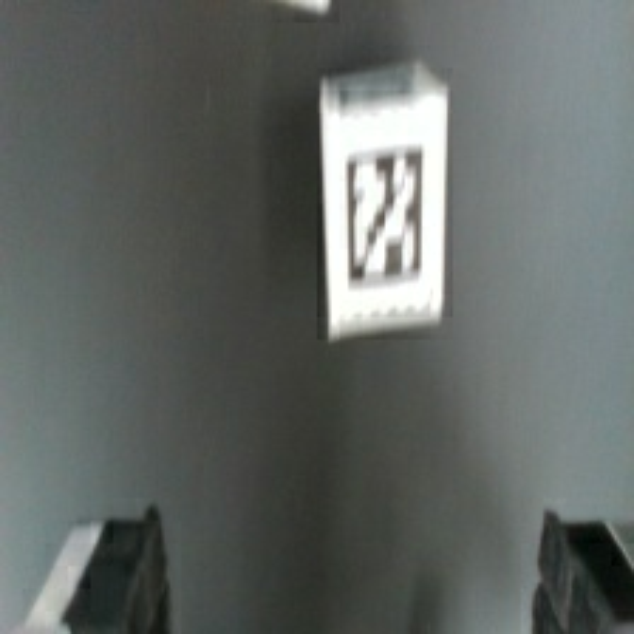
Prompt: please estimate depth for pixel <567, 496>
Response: 6.8 inches

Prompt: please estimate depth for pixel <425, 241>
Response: 4.7 inches

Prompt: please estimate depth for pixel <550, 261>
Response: 6.0 inches

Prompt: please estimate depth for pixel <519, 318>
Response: 6.2 inches

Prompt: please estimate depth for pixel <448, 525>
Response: 6.8 inches

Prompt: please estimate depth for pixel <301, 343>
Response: 6.1 inches

